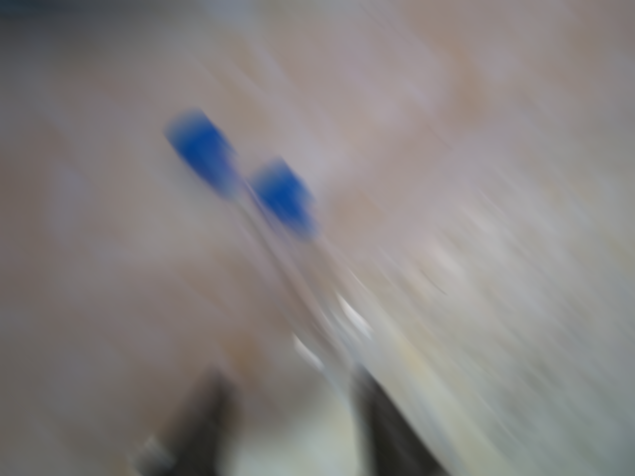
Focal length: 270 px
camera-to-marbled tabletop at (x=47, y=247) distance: 8.0 centimeters
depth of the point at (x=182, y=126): 9.3 centimeters
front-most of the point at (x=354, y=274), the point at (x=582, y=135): the point at (x=354, y=274)
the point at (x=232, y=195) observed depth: 9.9 centimeters
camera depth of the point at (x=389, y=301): 12.0 centimeters
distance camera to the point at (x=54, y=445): 8.1 centimeters
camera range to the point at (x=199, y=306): 9.5 centimeters
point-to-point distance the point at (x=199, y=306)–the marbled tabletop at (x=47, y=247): 5.2 centimeters
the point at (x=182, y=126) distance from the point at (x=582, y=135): 20.1 centimeters
